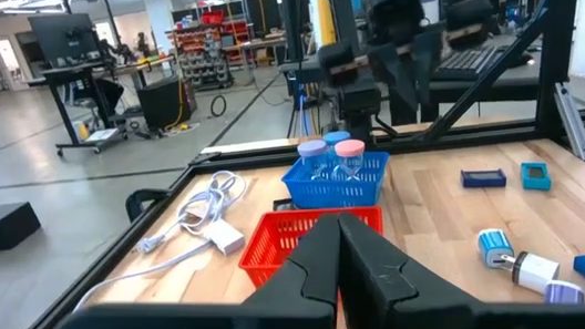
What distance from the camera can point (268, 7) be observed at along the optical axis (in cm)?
484.9

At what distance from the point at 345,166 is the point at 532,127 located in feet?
1.408

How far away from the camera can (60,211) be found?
9.464 feet

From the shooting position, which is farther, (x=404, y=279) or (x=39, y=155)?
(x=39, y=155)

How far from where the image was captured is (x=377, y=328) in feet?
0.215

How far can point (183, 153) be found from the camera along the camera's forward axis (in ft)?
12.032

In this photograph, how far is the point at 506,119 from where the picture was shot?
77.1cm

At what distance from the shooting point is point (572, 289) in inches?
12.09

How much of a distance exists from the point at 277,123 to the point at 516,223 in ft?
11.827

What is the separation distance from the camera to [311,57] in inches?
48.10

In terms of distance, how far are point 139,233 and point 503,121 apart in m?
0.756

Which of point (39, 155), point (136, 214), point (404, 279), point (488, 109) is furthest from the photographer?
point (39, 155)

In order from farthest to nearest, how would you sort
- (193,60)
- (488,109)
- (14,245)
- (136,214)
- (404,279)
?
1. (193,60)
2. (14,245)
3. (488,109)
4. (136,214)
5. (404,279)

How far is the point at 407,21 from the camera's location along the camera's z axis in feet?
1.255

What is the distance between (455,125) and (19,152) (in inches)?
215.80

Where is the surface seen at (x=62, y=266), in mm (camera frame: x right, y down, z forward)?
(-1348, 598, 2134)

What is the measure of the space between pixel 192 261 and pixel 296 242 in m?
0.149

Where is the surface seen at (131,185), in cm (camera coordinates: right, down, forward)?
(-138.0, 18.0, 311.4)

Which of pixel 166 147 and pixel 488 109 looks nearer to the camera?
pixel 488 109

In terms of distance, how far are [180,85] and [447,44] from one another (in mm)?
4439

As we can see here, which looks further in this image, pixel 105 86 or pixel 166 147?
pixel 105 86

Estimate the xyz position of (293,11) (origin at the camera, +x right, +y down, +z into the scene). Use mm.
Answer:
(2, -485, 1135)

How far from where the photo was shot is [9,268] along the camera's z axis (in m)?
2.222
